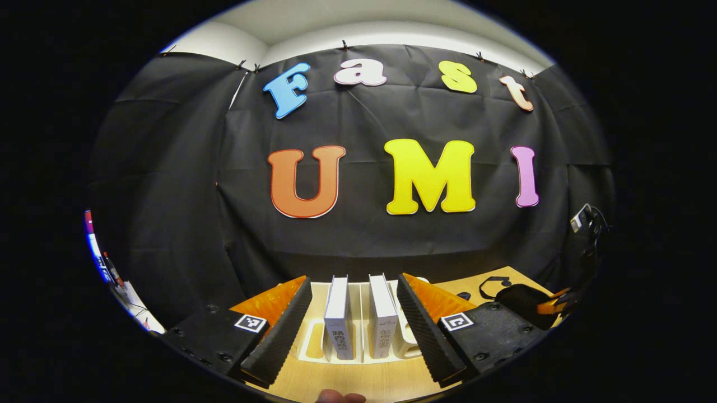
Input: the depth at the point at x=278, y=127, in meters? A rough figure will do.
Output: 0.56 meters
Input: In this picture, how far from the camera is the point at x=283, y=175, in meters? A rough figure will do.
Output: 0.57 meters
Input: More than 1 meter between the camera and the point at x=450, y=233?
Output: No
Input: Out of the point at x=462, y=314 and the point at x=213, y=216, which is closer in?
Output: The point at x=462, y=314
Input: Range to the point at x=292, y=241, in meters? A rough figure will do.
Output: 0.59 meters
